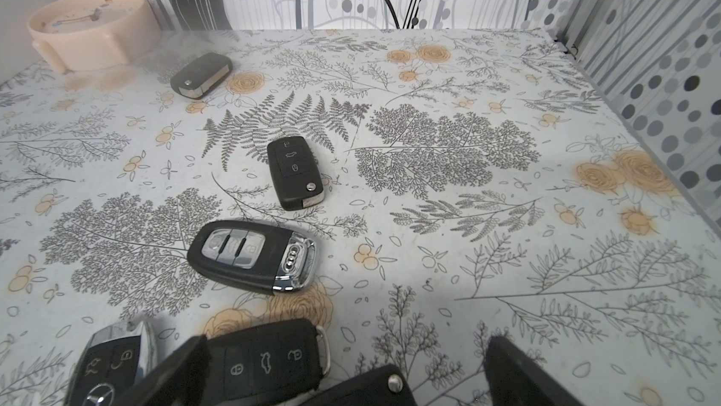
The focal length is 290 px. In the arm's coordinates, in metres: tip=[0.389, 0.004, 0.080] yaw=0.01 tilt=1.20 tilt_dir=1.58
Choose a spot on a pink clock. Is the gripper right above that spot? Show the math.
Pink clock: at (88, 30)
Spot straight below the gripper: (348, 384)
Gap right in the image ≈ -0.278 m
Gap up in the image ≈ 0.293 m
Image right, in the arm's axes = (cos(yaw), sin(yaw)) = (cos(0.01), sin(0.01)) = (1.000, 0.010)
Image up, in the arm's axes = (-sin(yaw), cos(yaw)) = (-0.010, 1.000)
Move = gap right × image right + gap up × image up = -0.278 × (1.000, 0.010) + 0.293 × (-0.010, 1.000) = (-0.281, 0.290) m
Goal = tip + move = (0.389, 0.004) + (-0.281, 0.290) = (0.108, 0.294) m
Distance to move = √((-0.281)² + 0.290²) = 0.404 m
Lined up (within 0.02 m)? 0.404 ≥ 0.02, so no
